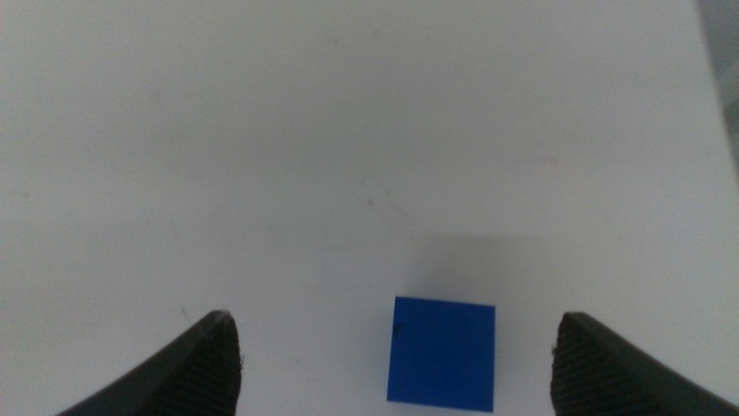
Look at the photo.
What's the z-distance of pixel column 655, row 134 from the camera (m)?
0.334 metres

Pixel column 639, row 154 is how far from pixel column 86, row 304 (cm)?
35.7 centimetres

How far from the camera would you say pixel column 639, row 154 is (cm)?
33.0 centimetres

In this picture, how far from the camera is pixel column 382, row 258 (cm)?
31.9 centimetres

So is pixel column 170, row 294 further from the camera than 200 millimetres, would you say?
yes

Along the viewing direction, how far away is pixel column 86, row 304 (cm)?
32.3 centimetres

